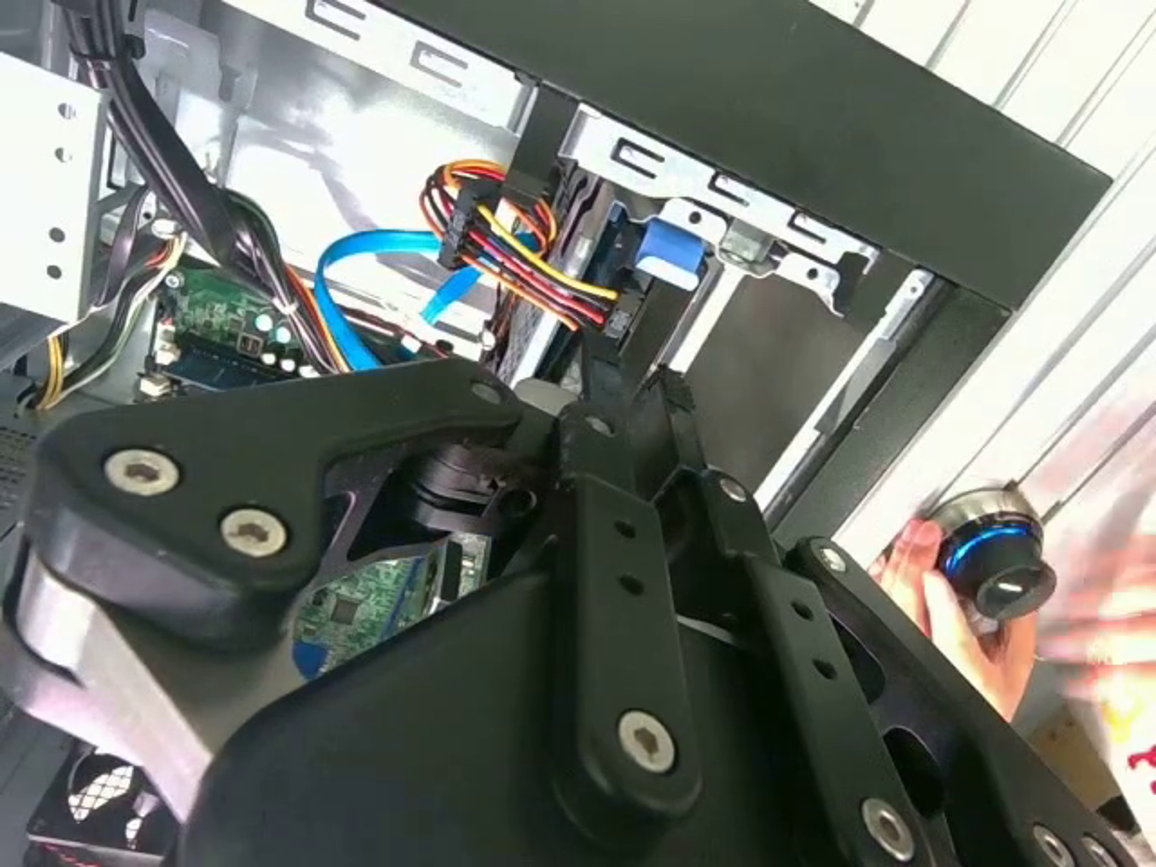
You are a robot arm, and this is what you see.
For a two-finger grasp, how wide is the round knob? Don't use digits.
sixty-two millimetres

